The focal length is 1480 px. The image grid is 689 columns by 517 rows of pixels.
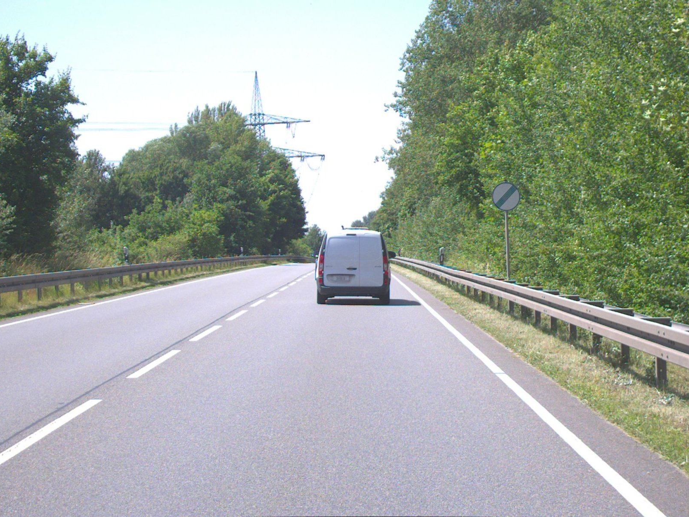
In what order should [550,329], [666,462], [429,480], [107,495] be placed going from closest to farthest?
[107,495], [429,480], [666,462], [550,329]

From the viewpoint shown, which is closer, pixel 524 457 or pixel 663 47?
pixel 524 457

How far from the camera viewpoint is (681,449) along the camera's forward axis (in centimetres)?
1039

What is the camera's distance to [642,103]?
1005 inches

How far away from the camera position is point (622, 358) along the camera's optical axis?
16.6 metres

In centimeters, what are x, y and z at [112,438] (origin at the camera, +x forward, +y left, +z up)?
(1110, 174, -134)

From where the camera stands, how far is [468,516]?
8.06 metres

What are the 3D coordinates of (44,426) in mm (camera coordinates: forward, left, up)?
(11636, 2360, -1314)

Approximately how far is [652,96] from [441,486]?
1448 cm

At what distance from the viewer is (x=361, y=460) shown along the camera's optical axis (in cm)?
1011

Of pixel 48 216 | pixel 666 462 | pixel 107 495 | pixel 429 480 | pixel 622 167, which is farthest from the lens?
pixel 48 216

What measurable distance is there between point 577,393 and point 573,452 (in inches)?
162

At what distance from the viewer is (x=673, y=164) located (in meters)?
21.2

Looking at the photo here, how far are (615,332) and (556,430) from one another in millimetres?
4057

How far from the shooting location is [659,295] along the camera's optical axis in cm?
2360

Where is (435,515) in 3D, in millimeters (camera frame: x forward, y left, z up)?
(8146, -500, -1407)

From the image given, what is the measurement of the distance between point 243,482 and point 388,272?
24.7 m

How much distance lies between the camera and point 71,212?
179 ft

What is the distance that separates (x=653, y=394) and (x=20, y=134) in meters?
38.7

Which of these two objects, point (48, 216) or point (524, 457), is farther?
point (48, 216)

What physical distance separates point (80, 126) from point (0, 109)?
785 cm

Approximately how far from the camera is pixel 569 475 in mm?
9515

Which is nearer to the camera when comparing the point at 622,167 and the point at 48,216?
the point at 622,167
